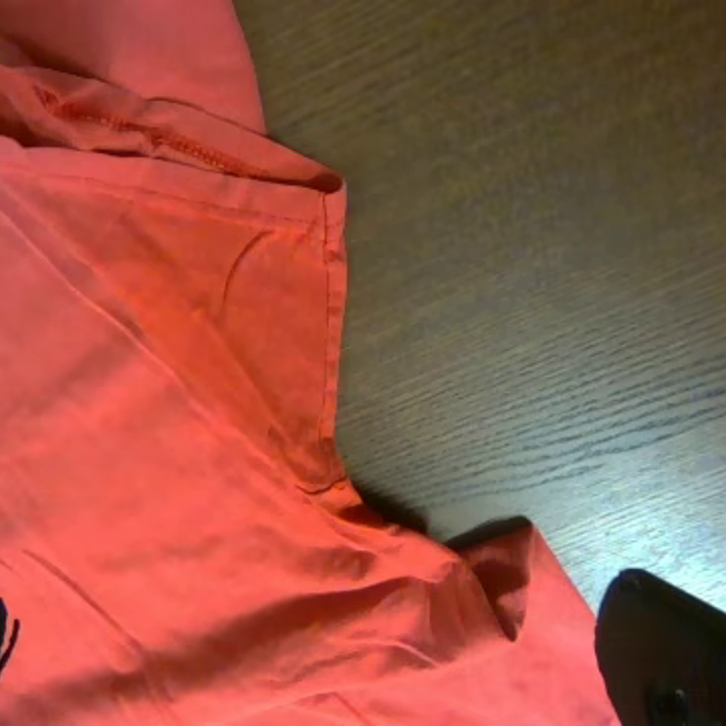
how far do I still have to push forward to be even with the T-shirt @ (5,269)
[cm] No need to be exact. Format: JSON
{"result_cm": 19}
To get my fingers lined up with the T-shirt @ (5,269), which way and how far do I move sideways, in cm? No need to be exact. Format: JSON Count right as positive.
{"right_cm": -12}
